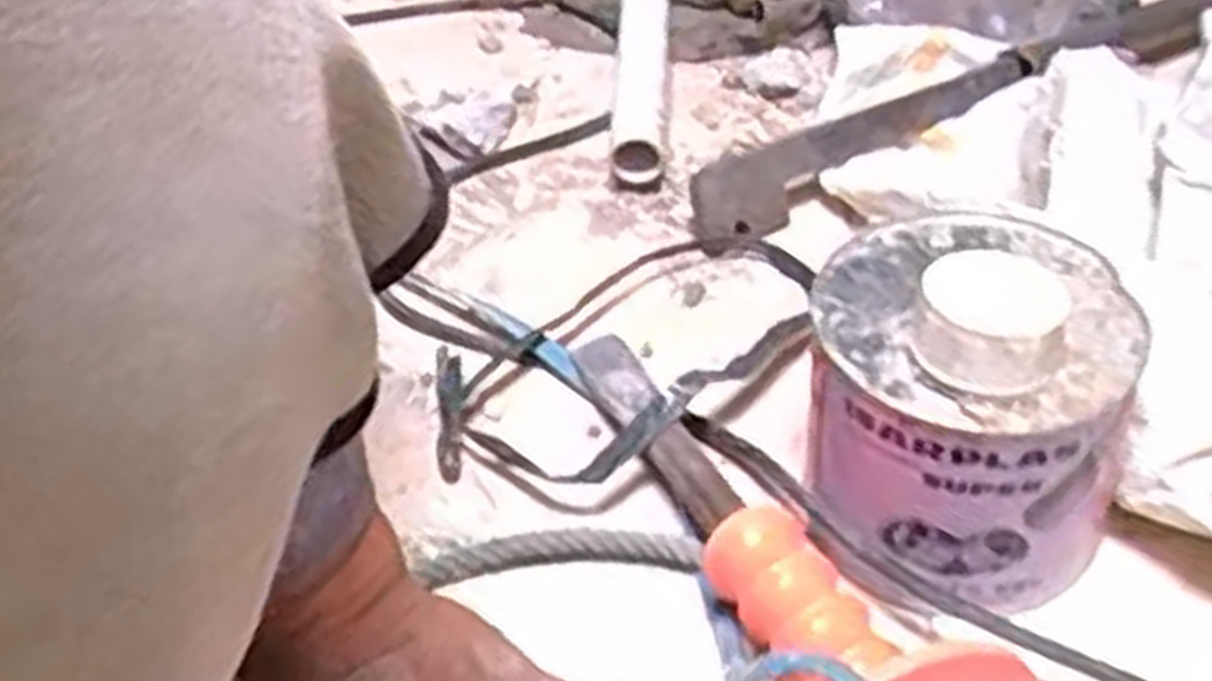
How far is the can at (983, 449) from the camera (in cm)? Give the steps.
Endpoints: (976, 208), (978, 606)
True size ≈ 12.5 cm
Size in pixels = √((978 − 976)² + (606 − 208)²) = 398 px
Focal length ≈ 1330 px
Distance from the camera = focal length × true size ÷ size in pixels = 1330 × 12.5 ÷ 398 = 41.8 cm
